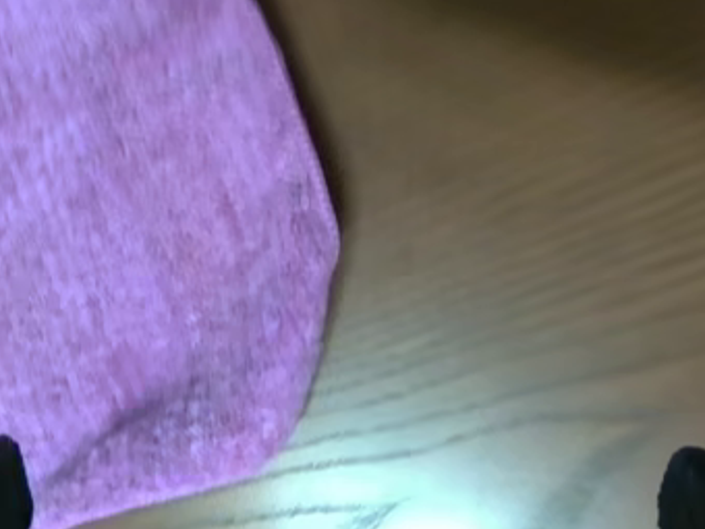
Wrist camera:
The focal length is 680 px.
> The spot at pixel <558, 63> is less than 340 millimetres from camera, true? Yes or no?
Yes
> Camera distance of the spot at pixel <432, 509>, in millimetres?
~223 millimetres
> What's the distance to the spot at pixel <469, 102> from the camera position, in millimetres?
~205 millimetres
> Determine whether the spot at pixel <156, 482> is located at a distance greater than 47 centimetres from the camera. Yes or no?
No
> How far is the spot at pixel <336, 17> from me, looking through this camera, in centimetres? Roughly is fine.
~21 centimetres
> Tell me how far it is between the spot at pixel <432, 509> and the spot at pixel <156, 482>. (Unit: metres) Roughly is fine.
~0.09 metres
